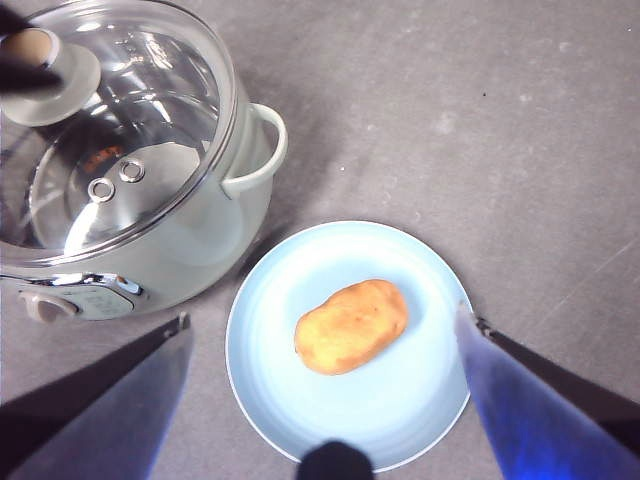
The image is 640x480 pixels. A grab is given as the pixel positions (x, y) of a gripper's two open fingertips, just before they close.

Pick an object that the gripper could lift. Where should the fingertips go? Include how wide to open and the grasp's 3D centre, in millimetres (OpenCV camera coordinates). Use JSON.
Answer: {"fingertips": [[325, 292], [384, 370]], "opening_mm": 78, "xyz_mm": [20, 73, 358]}

